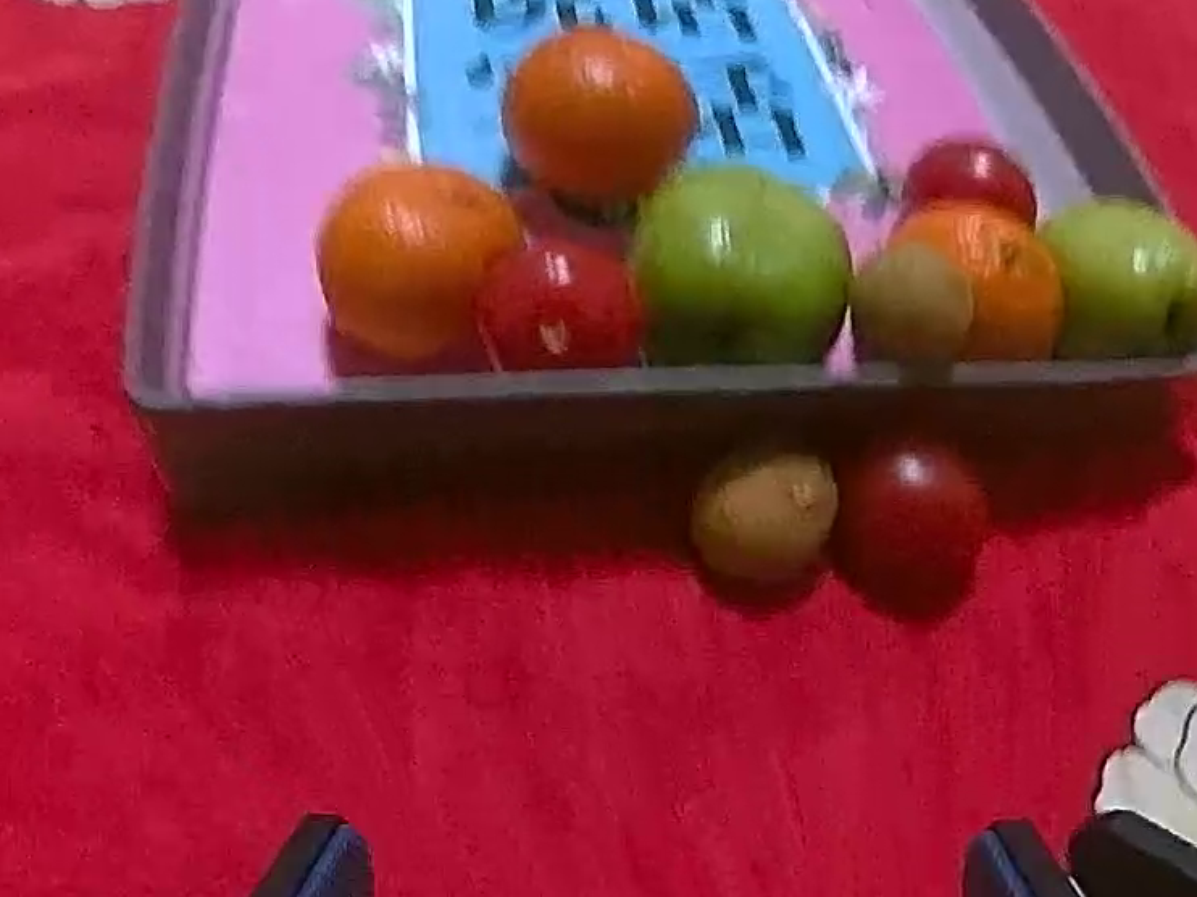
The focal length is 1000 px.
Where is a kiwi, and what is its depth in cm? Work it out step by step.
Position in the image: (763, 512)
Edge pixels: (691, 518), (834, 518)
Span in pixels = 834 − 691 = 143 px
Physical span ≈ 2.6 cm
Depth = focal length × physical span / span in pixels = 1000 × 2.6 / 143 = 18.2 cm
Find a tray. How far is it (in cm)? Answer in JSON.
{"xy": [826, 2], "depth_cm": 27.4}
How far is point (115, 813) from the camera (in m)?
0.14
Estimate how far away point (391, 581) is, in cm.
17.0
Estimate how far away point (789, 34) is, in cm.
26.0
